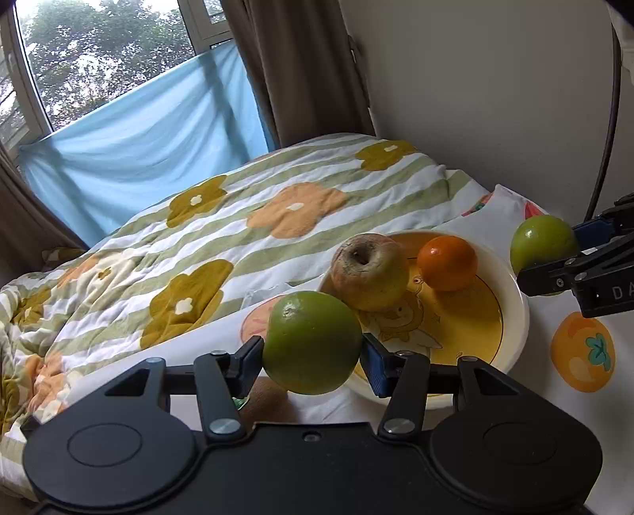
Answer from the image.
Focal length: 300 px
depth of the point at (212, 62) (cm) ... 110.6
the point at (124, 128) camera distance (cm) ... 111.3
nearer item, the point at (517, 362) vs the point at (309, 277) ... point at (517, 362)
